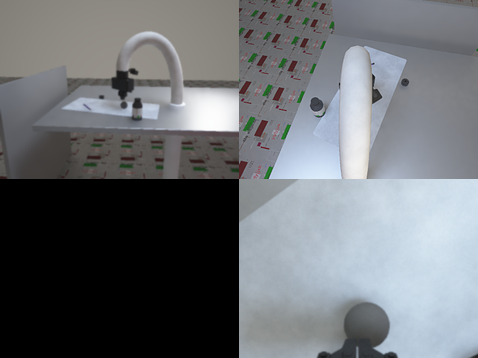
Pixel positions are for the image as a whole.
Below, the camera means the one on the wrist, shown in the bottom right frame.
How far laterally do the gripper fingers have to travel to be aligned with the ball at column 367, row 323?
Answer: right: 7 mm
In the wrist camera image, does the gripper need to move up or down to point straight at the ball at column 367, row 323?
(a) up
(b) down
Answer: (a) up
